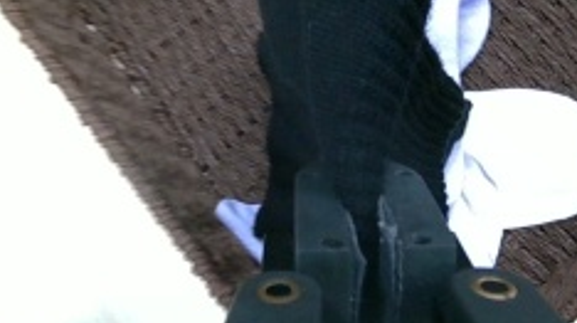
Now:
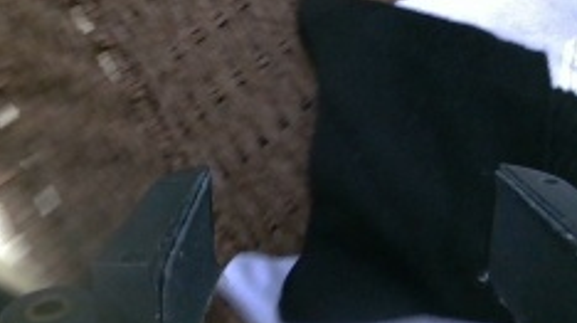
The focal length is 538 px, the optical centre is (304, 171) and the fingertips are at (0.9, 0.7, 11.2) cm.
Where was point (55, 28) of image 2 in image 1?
[108, 66]
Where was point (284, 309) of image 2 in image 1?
[255, 230]
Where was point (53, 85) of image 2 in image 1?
[115, 96]
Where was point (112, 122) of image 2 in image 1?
[146, 120]
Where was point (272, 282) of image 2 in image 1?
[248, 215]
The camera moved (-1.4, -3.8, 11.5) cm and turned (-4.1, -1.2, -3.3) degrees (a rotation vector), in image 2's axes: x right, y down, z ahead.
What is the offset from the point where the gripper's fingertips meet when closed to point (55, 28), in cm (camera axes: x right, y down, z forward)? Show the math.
In image 1: (108, 66)
Lens distortion: small
With the camera's turn undone = (108, 66) rotated by (4.1, 1.2, 3.3) degrees = (125, 15)
Shift in x = 125 - 55 = 70 px
Pixels from centre = 125 - 304 = -179 px
Depth = (focal length · move right - pixels from centre · move ahead) / shift = (538 · (-1.4) - (-179) · 11.5) / 70 = (-753.2 - (-2058.5)) / 70 = 1305.3 / 70 = 18.6 cm
Right of the camera = (x - centre x) · depth / focal length = (55 - 304) · 18.6 / 538 = -8.6 cm
Down from the camera = (y - centre y) · depth / focal length = (28 - 171) · 18.6 / 538 = -4.9 cm
Offset = (right, down, depth) - fingertips = (-8.6, -4.9, 18.6) - (0.9, 0.7, 11.2) = (-9.5, -5.6, 7.4) cm
Would the fingertips close on that exact spot? no
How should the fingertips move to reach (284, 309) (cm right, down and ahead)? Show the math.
In image 1: (255, 230)
Lens distortion: small
With the camera's turn undone = (255, 230) rotated by (4.1, 1.2, 3.3) degrees = (264, 189)
Shift in y = 189 - 309 = -120 px
Pixels from centre = 189 - 171 = 18 px
Depth = (focal length · move down - pixels from centre · move ahead) / shift = (538 · (-3.8) - 18 · 11.5) / (-120) = (-2044.4 - 207) / (-120) = -2251.4 / (-120) = 18.8 cm
Right of the camera = (x - centre x) · depth / focal length = (284 - 304) · 18.8 / 538 = -0.7 cm
Down from the camera = (y - centre y) · depth / focal length = (309 - 171) · 18.8 / 538 = 4.8 cm
Offset = (right, down, depth) - fingertips = (-0.7, 4.8, 18.8) - (0.9, 0.7, 11.2) = (-1.6, 4.1, 7.6) cm
Would the fingertips close on that exact spot? no
